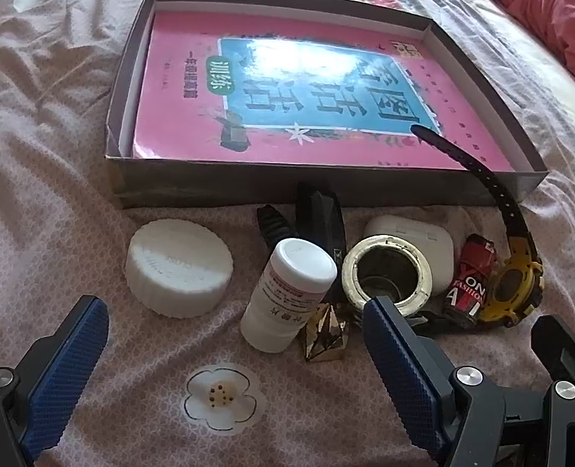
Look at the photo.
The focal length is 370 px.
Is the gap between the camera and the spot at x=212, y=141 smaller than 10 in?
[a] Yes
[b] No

a

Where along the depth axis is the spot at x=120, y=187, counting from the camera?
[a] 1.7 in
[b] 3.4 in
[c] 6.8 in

c

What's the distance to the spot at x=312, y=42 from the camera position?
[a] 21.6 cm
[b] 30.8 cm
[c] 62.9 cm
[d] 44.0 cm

b

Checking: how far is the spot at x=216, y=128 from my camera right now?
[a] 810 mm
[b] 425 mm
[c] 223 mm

c

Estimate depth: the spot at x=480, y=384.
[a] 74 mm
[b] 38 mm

a

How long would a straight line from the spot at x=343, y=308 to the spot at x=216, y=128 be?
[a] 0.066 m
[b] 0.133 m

b

